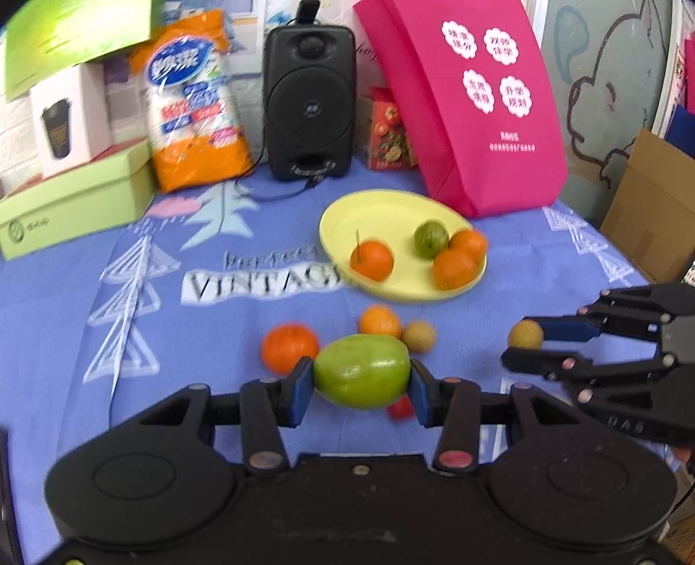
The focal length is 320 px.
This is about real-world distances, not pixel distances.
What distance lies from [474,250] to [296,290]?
180 millimetres

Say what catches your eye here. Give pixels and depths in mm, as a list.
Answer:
- blue cloth [174, 330]: 236 mm
- big green fruit [361, 370]: 132 mm

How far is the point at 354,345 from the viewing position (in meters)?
0.141

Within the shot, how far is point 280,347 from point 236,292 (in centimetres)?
9.5

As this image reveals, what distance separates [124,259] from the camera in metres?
0.292

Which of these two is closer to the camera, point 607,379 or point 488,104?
point 607,379

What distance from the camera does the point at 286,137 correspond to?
40.0 cm

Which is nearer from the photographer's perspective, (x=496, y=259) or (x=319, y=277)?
(x=319, y=277)

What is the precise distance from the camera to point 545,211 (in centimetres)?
46.7

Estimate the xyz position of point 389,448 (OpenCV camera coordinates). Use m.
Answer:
(0.020, 0.103, 0.188)

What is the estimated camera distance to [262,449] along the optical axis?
0.206ft

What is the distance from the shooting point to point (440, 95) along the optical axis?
35.2cm

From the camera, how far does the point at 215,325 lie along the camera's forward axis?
24.7cm

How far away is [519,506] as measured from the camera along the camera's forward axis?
0.042 metres

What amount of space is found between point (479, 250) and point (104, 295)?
0.387 m

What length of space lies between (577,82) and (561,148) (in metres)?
0.383

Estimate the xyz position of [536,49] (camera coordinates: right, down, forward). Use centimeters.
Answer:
(32.5, -43.3, 40.4)

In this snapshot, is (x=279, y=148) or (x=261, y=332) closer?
(x=261, y=332)
